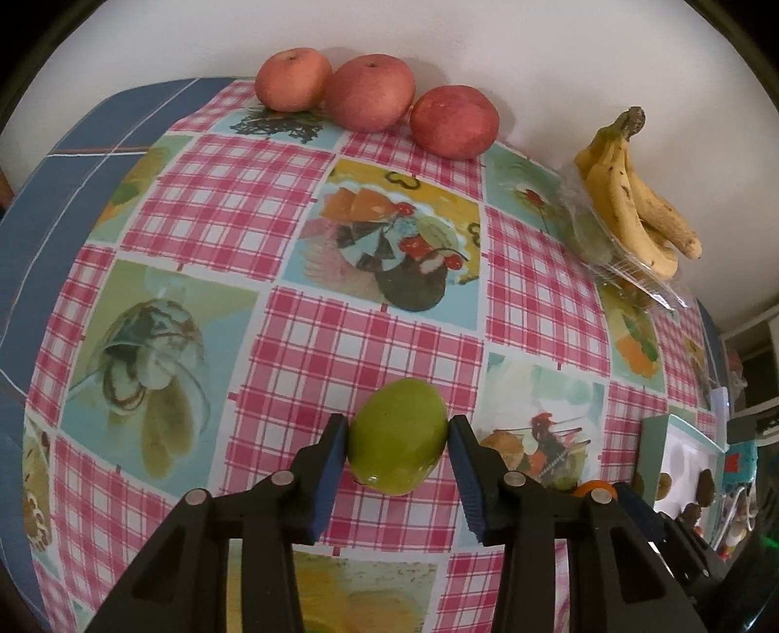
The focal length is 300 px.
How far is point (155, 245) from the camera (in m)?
0.136
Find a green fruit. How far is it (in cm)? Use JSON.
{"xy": [397, 436], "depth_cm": 10.2}
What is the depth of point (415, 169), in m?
0.213
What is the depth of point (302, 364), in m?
0.145
